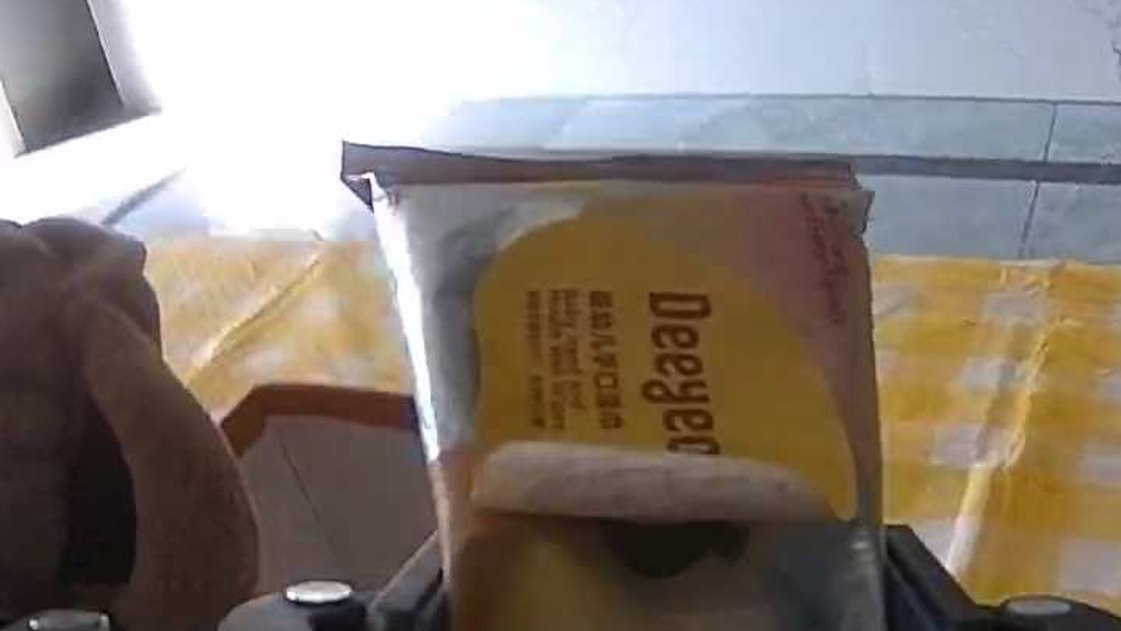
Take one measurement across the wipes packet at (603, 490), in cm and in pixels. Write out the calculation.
Actual span ≈ 4.5 cm
Edges: (436, 501), (879, 472)
Span in the image = √((879 − 436)² + (501 − 472)²) = 444 px
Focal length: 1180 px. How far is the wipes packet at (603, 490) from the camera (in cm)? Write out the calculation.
Depth = focal length × actual span / span in the image = 1180 × 4.5 / 444 = 12.0 cm
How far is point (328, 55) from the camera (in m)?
2.183
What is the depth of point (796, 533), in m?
0.113
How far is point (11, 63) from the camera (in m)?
2.427
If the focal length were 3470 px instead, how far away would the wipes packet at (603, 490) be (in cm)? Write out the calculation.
Depth = focal length × actual span / span in the image = 3470 × 4.5 / 444 = 35.2 cm
